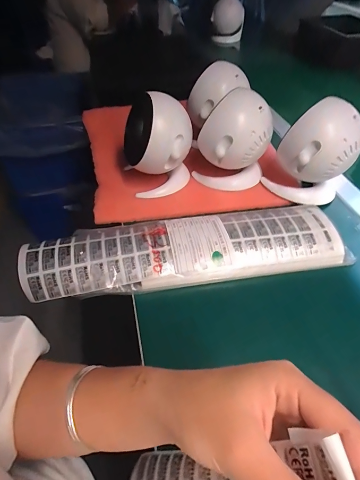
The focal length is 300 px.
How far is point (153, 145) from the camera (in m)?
0.427
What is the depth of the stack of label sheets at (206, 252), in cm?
39.1
